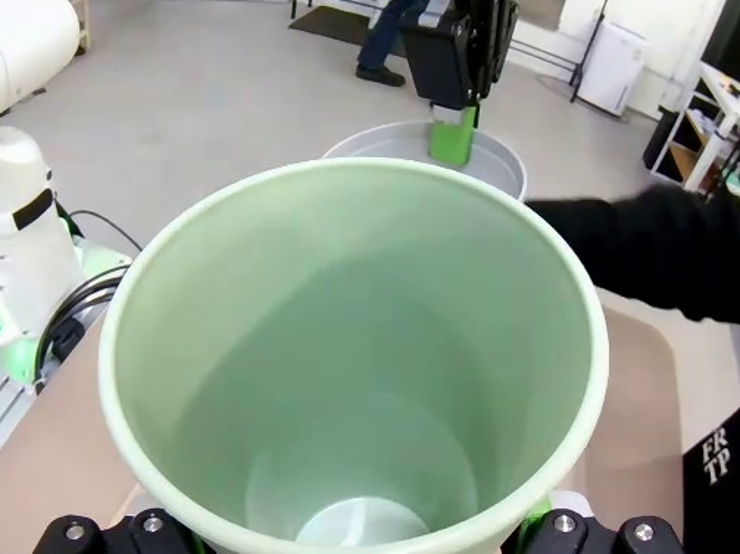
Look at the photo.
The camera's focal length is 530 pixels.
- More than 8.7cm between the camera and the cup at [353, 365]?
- Yes.
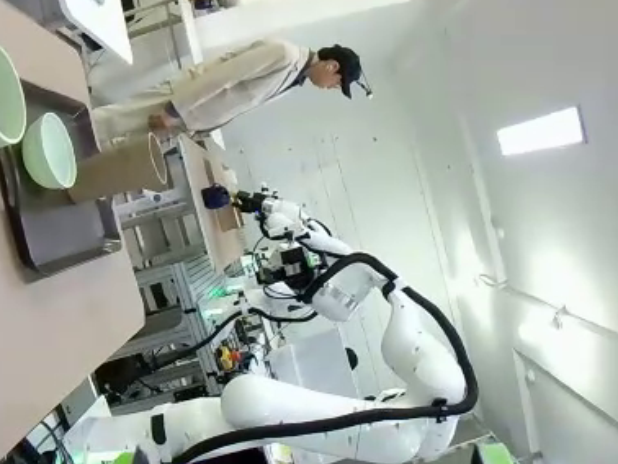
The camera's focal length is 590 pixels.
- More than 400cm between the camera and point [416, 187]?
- Yes.
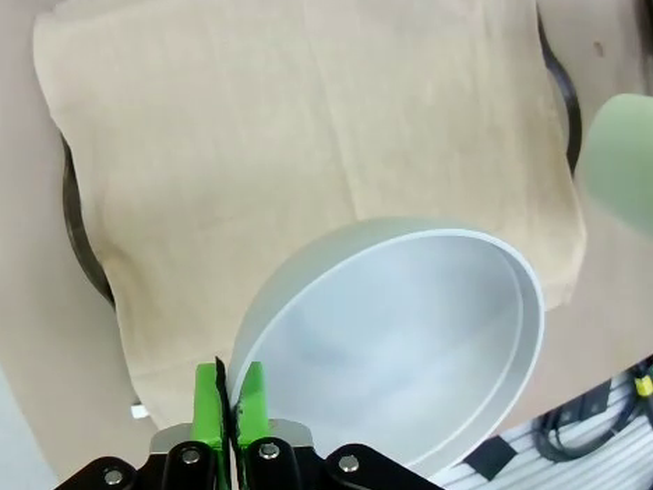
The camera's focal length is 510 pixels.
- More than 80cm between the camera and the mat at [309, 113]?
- No.
